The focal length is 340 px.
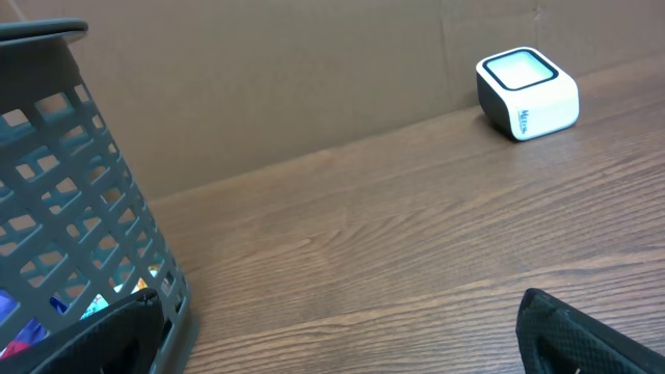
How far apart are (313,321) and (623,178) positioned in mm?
338

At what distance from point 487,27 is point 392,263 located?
43.1 centimetres

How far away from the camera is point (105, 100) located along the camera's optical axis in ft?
2.03

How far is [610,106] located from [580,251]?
0.964 feet

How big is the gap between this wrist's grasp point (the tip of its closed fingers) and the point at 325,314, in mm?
226

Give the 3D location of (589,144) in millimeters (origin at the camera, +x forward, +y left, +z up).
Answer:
(398, -305, 52)

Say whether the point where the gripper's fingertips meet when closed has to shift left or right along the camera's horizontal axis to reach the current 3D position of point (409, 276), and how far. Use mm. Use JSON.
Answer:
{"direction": "right", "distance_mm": 72}

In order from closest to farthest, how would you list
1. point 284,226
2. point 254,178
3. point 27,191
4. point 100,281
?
point 27,191 < point 100,281 < point 284,226 < point 254,178

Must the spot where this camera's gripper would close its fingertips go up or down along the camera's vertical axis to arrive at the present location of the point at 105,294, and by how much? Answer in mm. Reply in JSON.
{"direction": "down", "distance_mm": 35}

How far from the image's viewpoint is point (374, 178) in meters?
0.49

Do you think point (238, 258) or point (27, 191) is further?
point (238, 258)

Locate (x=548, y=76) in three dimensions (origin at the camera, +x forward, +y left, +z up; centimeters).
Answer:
(43.6, -27.9, 14.6)

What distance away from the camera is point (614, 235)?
28.4cm

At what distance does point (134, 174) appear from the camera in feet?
2.27

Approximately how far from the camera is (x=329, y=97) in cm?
60.0

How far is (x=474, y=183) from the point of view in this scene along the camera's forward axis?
0.41 metres

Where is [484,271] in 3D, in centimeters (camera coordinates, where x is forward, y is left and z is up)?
(29.3, -13.2, -7.3)

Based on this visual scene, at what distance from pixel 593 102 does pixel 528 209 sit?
266 mm

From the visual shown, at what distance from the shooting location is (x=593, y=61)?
0.56m

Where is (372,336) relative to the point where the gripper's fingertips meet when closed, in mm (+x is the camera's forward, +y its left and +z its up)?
(178, -32, -86)

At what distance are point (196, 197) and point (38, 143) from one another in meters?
0.44

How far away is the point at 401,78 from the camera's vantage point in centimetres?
57.9

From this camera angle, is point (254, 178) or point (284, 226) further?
point (254, 178)

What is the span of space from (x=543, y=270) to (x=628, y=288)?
0.174 feet

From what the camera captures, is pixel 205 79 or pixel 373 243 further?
pixel 205 79

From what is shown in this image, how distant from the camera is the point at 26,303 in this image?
17.1 cm

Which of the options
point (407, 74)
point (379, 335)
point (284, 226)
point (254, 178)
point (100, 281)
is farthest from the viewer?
point (254, 178)
